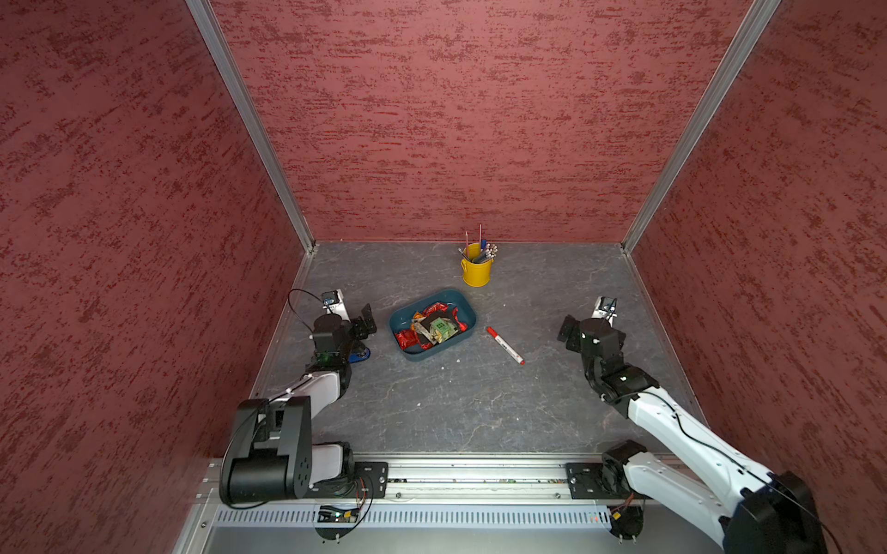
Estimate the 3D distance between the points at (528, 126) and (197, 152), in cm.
80.4
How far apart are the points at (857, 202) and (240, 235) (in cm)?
127.8
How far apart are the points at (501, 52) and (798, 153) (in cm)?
64.2
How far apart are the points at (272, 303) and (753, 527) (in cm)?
114.1
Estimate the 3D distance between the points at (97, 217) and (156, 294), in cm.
16.3
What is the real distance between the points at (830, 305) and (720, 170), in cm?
40.8
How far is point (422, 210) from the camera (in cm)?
116.2
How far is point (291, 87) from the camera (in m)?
0.852
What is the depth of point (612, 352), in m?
0.623
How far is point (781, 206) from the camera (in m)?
0.692
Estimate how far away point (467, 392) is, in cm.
88.7
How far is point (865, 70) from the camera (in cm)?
55.1
